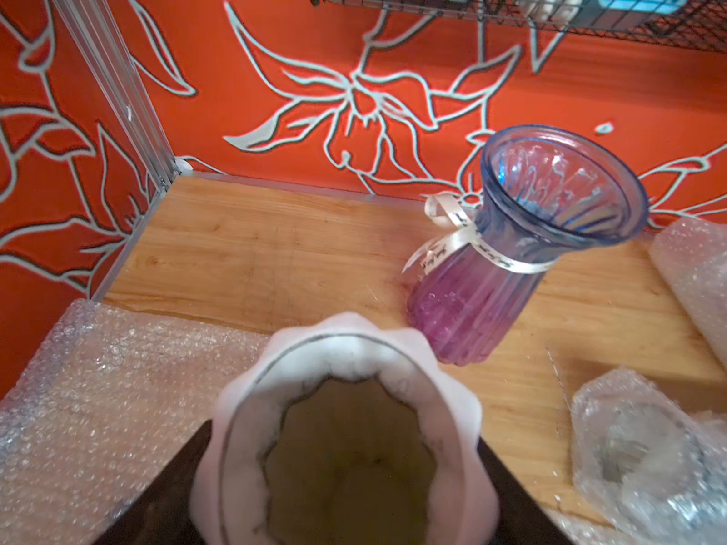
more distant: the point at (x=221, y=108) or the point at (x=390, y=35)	point at (x=221, y=108)
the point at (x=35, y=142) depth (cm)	28.8
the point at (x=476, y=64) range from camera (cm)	35.5
